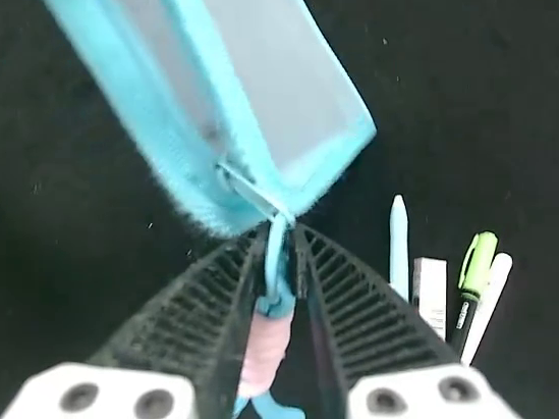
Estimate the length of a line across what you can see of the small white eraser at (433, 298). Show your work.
True size ≈ 2.1 cm
Endpoints: (412, 298), (446, 298)
Size in pixels = 446 − 412 = 34 px
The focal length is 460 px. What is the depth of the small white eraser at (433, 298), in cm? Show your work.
Distance from the camera = focal length × true size ÷ size in pixels = 460 × 2.1 ÷ 34 = 28.4 cm
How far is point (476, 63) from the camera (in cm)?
34.3
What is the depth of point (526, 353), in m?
0.303
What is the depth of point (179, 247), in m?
0.272
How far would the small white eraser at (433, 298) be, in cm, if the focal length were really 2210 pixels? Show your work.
Distance from the camera = focal length × true size ÷ size in pixels = 2210 × 2.1 ÷ 34 = 136.5 cm
